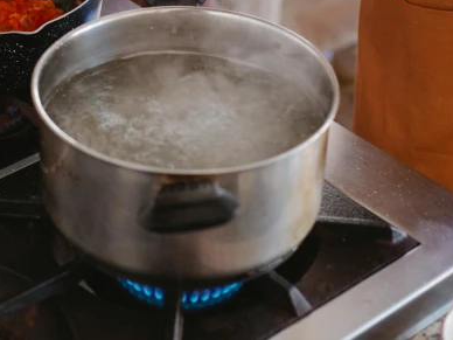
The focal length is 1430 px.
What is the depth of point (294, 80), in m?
1.233
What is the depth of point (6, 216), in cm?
127.0
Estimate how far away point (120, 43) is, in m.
1.278
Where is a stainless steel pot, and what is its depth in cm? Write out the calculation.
Pixel: (183, 199)
Edges: (43, 124), (321, 192)
Span in pixels = sqrt((321 - 43)^2 + (192 - 124)^2) = 286 px
True span ≈ 22.4 cm
Distance from the camera = focal length * true span / span in pixels = 1430 * 22.4 / 286 = 112.0 cm
